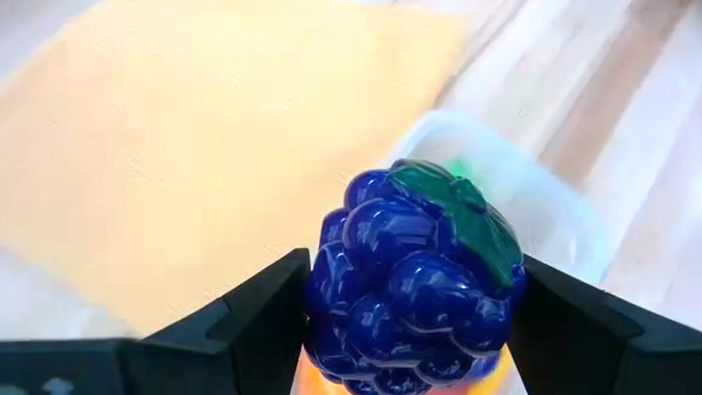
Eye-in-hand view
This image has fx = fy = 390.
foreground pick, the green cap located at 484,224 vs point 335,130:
The green cap located at 484,224.
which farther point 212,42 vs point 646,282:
Point 646,282.
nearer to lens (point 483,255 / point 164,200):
Point 483,255.
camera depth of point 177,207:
196 mm.
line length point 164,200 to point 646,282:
302 mm.
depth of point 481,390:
184 mm.
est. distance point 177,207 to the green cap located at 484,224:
161 mm.
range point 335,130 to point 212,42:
84 mm.
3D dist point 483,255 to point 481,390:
137 mm.
